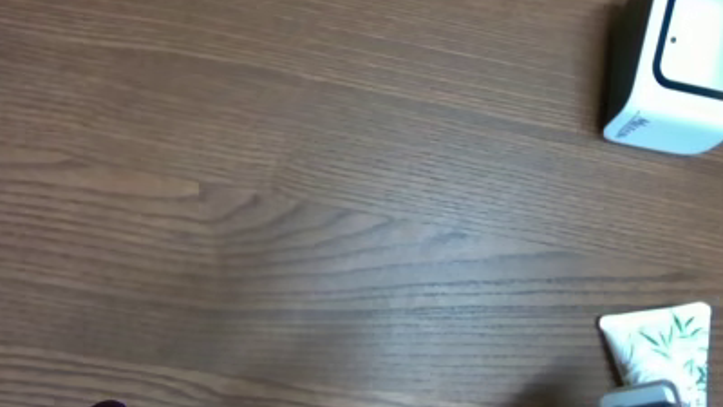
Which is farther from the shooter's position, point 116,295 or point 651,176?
point 651,176

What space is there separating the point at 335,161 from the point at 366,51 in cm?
8.7

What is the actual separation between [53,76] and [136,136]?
67mm

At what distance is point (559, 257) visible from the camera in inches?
16.61

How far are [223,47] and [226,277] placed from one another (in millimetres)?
162

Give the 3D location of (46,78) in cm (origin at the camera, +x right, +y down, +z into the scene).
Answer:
(-20.8, -8.2, 42.1)

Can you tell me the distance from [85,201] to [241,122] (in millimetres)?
113

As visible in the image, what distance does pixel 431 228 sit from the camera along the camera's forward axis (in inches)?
16.52

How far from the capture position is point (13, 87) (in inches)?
16.47

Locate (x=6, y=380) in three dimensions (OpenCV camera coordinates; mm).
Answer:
(-217, 110, 385)

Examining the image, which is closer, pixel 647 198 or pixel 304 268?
pixel 304 268

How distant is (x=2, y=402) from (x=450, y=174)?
1.057 feet

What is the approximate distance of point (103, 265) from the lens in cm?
40.1

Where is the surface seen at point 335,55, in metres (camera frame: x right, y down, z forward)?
(-0.017, -0.108, 0.439)

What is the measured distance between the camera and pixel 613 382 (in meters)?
0.407

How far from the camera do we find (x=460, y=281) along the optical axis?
0.414 m

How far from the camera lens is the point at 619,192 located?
0.435 meters

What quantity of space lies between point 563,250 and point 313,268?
18.3 centimetres

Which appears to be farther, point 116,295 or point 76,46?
point 76,46

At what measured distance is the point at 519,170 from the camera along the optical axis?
17.01 inches

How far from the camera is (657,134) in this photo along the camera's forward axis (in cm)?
41.3
